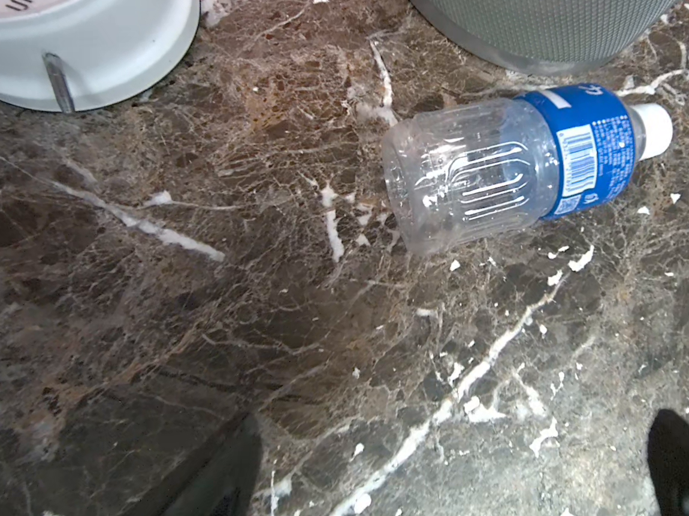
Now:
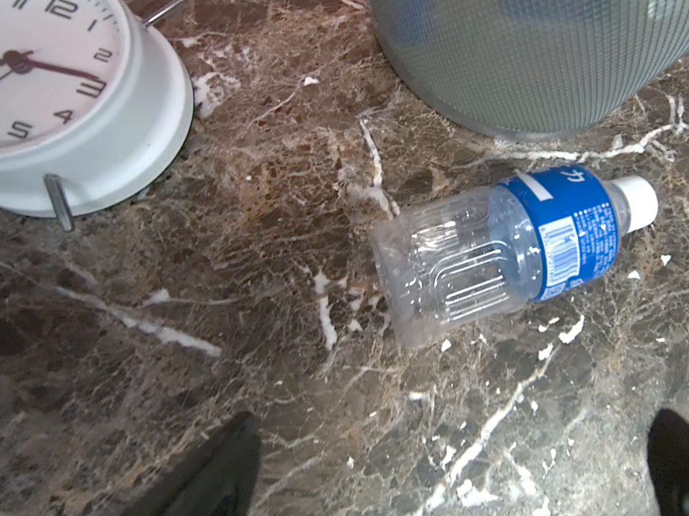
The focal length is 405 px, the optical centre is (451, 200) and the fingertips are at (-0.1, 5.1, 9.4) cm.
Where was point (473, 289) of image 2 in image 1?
[489, 189]
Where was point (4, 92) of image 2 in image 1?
out of view
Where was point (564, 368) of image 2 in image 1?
[573, 295]
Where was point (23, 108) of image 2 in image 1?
out of view
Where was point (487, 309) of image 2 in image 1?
[502, 211]
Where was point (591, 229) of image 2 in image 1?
[609, 139]
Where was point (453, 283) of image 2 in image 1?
[469, 180]
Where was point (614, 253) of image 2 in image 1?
[629, 173]
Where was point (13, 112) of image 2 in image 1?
out of view
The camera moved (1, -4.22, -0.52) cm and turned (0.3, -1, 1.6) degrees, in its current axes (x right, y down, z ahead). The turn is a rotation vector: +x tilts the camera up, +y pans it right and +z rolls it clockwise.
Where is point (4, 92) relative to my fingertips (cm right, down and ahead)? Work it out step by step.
Same point in image 1: out of view, so can't triangulate
Depth by eye ≈ 18.1 cm
Right of the camera ≈ -20.1 cm
Down from the camera ≈ -4.5 cm
From the fingertips = (right, down, depth) − fingertips = (-20.1, -4.5, 18.1) − (-0.1, 5.1, 9.4) = (-20.0, -9.6, 8.7) cm
Between the fingers? no
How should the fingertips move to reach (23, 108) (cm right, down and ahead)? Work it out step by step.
Same point in image 1: out of view, so can't triangulate
Depth by eye ≈ 18.1 cm
Right of the camera ≈ -19.2 cm
Down from the camera ≈ -3.9 cm
From the fingertips = (right, down, depth) − fingertips = (-19.2, -3.9, 18.1) − (-0.1, 5.1, 9.4) = (-19.1, -9.0, 8.7) cm
Between the fingers? no
